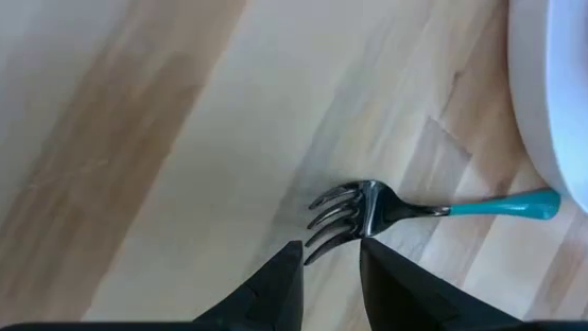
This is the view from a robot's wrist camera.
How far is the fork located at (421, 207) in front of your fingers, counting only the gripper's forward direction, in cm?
5.4 cm
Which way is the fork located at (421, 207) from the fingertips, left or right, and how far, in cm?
Right: 4.8 cm
